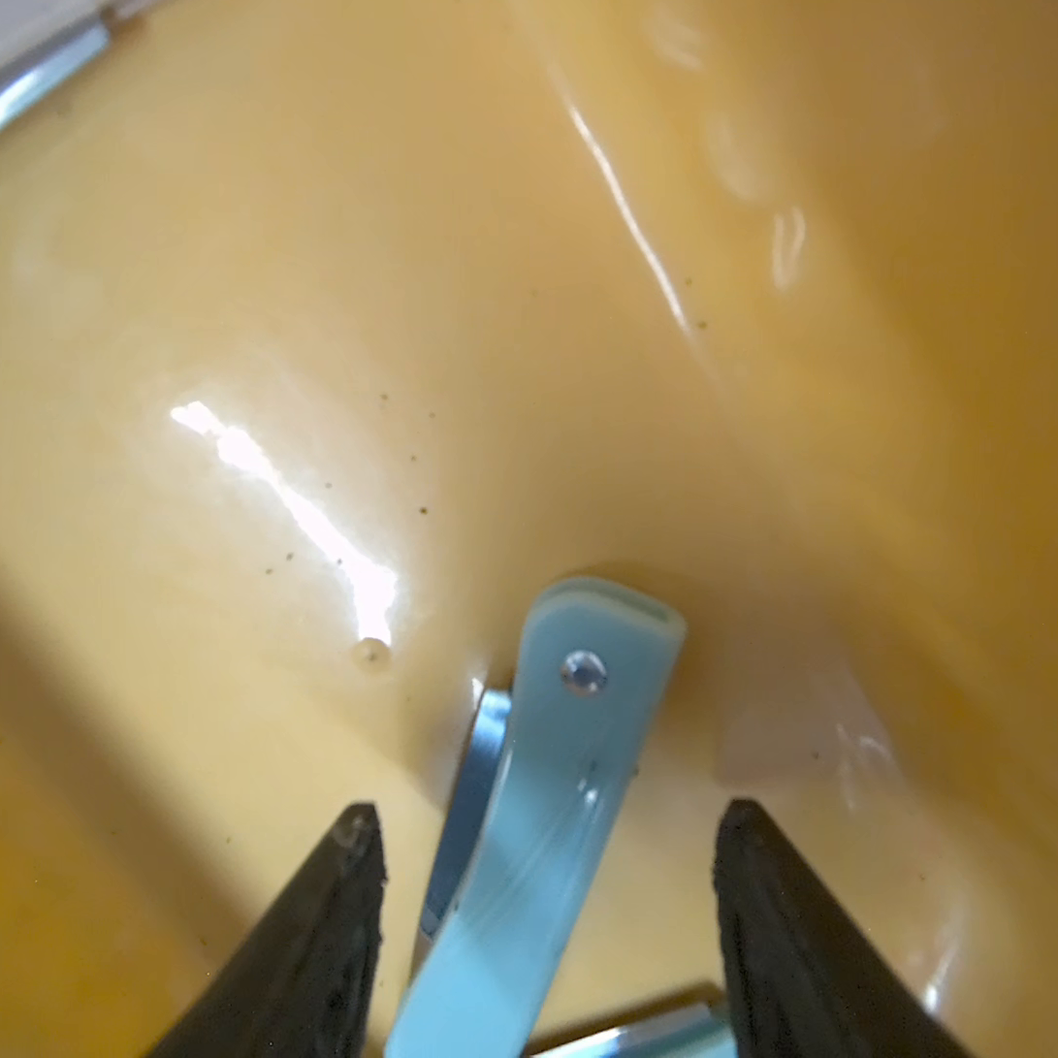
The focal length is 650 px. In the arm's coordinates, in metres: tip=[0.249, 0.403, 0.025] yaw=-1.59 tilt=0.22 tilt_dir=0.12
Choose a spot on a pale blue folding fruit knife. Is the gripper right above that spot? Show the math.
Pale blue folding fruit knife: pixel (565, 749)
Going straight down, the gripper lands at: (538, 816)
Gap right in the image ≈ 0.005 m
Gap up in the image ≈ 0.011 m
Image right, in the arm's axes = (cos(yaw), sin(yaw)) = (cos(-1.59), sin(-1.59)) = (-0.019, -1.000)
Image up, in the arm's axes = (-sin(yaw), cos(yaw)) = (1.000, -0.019)
Move = gap right × image right + gap up × image up = 0.005 × (-0.019, -1.000) + 0.011 × (1.000, -0.019) = (0.011, -0.005) m
Target = tip + move = (0.249, 0.403) + (0.011, -0.005) = (0.260, 0.398) m
Distance to move = √(0.011² + (-0.005)²) = 0.012 m
Lined up (within 0.02 m)? 0.012 < 0.02, so yes
